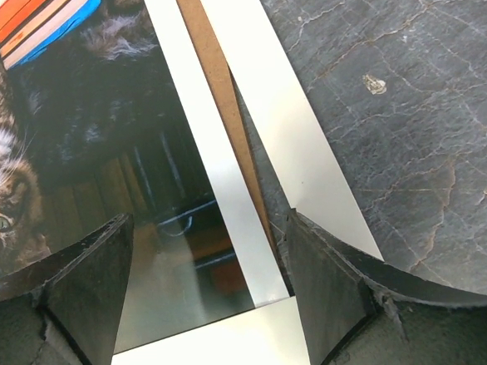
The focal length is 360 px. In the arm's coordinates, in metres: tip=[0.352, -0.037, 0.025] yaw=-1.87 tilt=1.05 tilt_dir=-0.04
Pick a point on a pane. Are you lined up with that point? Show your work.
Pane: pixel (52, 145)
Spot straight below the gripper: (223, 220)
Gap right in the picture: about -0.109 m
Gap up in the picture: about 0.044 m
Picture right, in the arm's axes = (cos(yaw), sin(yaw)) = (cos(-1.87), sin(-1.87)) = (-0.295, -0.956)
Picture up, in the arm's axes = (-sin(yaw), cos(yaw)) = (0.956, -0.295)
Move = gap right * picture right + gap up * picture up = -0.109 * (-0.295, -0.956) + 0.044 * (0.956, -0.295) = (0.074, 0.091) m
Goal = tip + move = (0.352, -0.037) + (0.074, 0.091) = (0.426, 0.054) m
Distance to move = sqrt(0.074^2 + 0.091^2) = 0.117 m
Lined up (within 0.02 m)? 0.117 >= 0.02, so no
